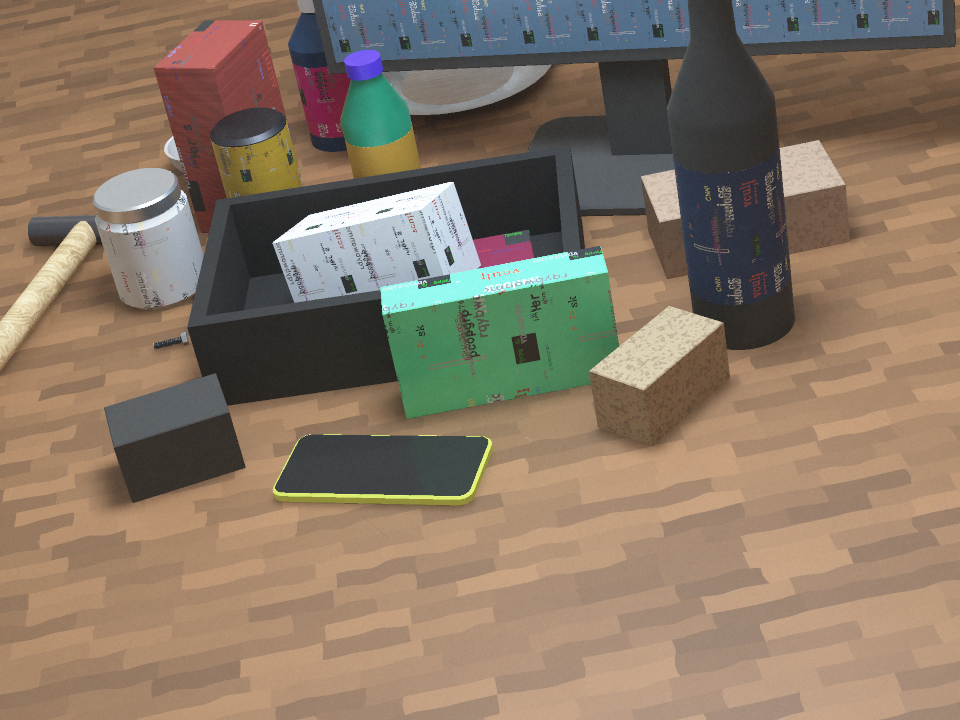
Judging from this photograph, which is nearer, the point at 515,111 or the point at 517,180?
the point at 517,180

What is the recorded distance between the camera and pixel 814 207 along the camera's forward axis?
148.6 centimetres

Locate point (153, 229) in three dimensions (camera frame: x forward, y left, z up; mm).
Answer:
(1557, 269, 108)

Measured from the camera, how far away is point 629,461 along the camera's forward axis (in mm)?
1316

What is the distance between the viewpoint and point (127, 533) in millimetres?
1345

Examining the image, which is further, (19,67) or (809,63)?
(19,67)

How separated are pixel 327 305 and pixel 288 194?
193 mm

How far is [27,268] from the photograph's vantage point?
5.595 feet

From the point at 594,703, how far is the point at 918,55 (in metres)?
0.869

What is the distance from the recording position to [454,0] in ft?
5.299

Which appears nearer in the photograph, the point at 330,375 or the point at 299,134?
the point at 330,375

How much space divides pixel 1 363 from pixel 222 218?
0.709 ft

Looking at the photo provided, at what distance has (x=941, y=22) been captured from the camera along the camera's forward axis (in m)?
1.517

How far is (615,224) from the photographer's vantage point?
62.72 inches

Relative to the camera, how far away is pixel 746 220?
134.6cm

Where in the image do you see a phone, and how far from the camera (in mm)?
(384, 469), 1343 mm

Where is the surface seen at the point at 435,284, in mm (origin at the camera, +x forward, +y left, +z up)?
(1375, 32, 55)

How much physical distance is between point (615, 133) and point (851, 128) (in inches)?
8.18
